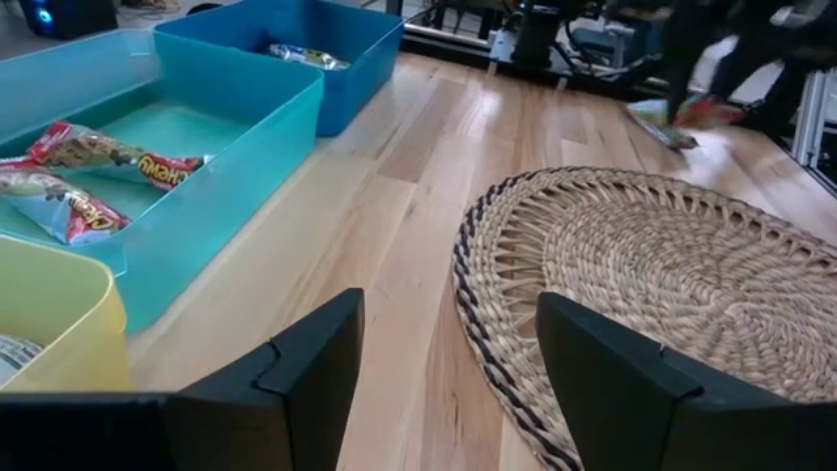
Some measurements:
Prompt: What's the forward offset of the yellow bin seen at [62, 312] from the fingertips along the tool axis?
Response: The yellow bin seen at [62, 312]: 2.2 in.

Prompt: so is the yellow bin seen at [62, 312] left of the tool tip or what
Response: Yep.

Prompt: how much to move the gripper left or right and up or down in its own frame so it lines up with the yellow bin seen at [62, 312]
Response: It's 6.3 in to the left and 1.3 in down.

